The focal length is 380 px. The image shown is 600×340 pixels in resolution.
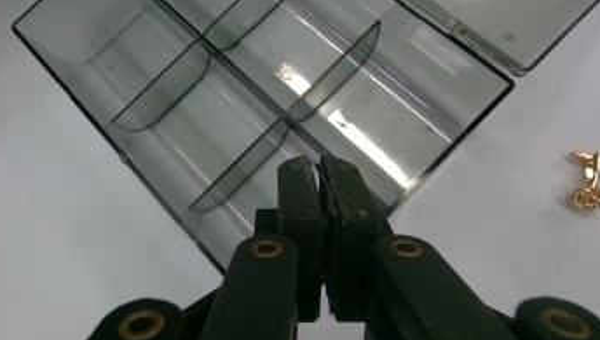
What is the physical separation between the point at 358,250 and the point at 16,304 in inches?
8.06

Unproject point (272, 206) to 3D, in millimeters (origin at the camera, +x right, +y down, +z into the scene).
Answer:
(-13, 18, 181)

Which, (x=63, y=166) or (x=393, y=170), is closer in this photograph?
(x=393, y=170)

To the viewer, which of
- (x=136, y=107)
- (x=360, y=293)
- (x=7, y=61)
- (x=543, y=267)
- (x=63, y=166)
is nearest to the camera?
(x=360, y=293)

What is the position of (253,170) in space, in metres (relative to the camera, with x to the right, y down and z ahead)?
(-0.023, 0.000, 0.187)

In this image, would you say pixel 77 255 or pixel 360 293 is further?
pixel 77 255

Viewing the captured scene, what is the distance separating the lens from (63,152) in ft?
0.68

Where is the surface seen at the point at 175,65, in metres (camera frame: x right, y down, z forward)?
(-0.060, -0.050, 0.180)

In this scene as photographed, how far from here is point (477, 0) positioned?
0.19 meters

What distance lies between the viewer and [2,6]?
23.8cm

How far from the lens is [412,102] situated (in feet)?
0.60

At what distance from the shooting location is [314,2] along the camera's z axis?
0.20 m

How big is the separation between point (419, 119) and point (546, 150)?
5.7cm

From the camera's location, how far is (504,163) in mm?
172

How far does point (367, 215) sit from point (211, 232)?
0.12 meters

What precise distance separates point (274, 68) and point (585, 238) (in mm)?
160

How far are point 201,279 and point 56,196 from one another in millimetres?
96

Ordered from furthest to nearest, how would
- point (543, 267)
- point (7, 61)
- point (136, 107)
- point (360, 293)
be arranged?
point (7, 61) > point (136, 107) > point (543, 267) > point (360, 293)

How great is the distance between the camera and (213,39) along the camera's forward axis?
0.20 m

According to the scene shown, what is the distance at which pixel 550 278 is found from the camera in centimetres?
15.9

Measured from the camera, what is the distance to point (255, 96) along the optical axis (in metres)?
0.20

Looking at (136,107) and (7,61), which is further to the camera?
(7,61)
